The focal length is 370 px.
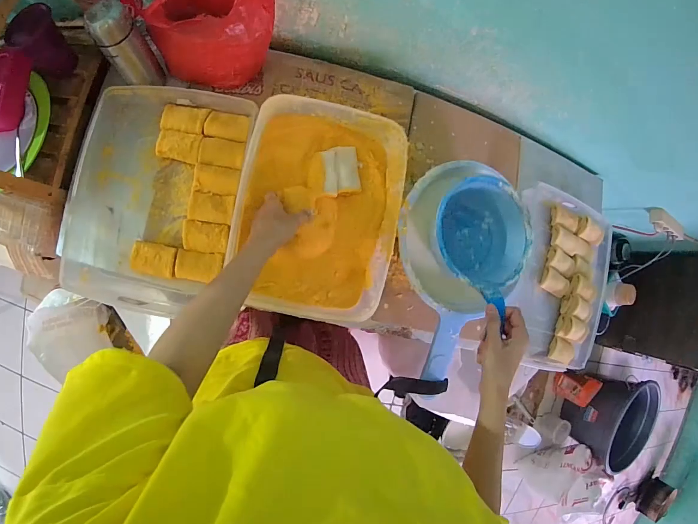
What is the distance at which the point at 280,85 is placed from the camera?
0.61 meters

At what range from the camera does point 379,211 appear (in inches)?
23.52

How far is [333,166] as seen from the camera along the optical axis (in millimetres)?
572

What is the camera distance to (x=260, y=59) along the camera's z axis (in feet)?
1.73

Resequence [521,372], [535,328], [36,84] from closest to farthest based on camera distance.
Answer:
1. [36,84]
2. [535,328]
3. [521,372]

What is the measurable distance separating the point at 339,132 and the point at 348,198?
0.11 meters

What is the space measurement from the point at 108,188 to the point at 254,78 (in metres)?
0.33

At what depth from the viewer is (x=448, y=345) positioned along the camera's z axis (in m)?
0.56

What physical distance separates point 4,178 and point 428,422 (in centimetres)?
149.3

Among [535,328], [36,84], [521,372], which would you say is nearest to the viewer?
[36,84]

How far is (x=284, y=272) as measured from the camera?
1.822 feet

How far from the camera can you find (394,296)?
0.66 m

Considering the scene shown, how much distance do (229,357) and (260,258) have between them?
180 millimetres

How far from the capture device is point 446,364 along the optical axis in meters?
0.56

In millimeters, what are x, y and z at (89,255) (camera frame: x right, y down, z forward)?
(-452, -11, 530)

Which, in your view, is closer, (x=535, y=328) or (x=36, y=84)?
(x=36, y=84)

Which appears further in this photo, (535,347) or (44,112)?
(535,347)

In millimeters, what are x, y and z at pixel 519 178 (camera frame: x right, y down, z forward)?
(372, -175, 718)

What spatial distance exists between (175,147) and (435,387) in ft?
1.89

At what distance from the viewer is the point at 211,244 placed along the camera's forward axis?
554 mm

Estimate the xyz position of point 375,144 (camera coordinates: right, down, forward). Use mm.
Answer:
(49, -199, 605)

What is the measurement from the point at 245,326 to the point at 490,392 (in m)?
0.45
